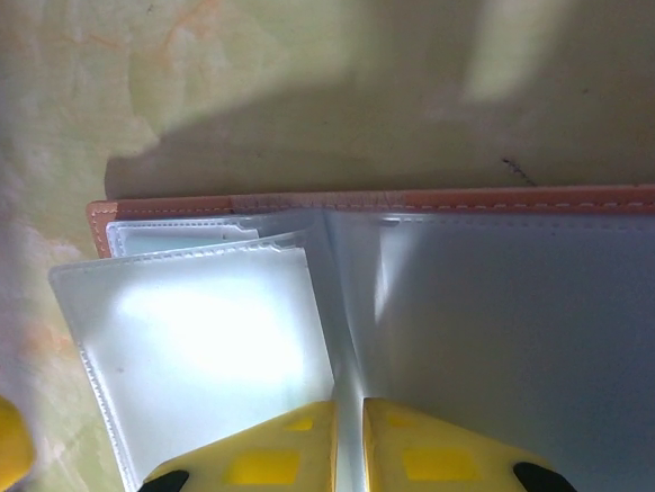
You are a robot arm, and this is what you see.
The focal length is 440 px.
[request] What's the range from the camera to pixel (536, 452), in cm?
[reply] 7.7 cm
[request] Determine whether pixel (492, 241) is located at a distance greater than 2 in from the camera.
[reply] Yes
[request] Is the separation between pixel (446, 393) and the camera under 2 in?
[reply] No
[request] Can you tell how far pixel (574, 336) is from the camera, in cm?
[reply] 6.7 cm
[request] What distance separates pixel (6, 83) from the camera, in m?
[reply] 0.145 m
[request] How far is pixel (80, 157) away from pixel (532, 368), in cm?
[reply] 13.5 cm
